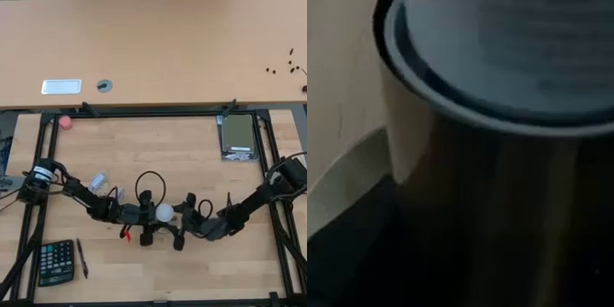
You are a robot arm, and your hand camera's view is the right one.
(1) between the surface at (x=555, y=218) and the surface at (x=326, y=150) which is further from camera
Solution: The surface at (x=326, y=150)
(2) between the surface at (x=336, y=150) and the surface at (x=437, y=236) which is further from camera
Solution: The surface at (x=336, y=150)
(3) The surface at (x=437, y=236) from the socket column located at (x=515, y=235), distance?
Solution: 0.5 in
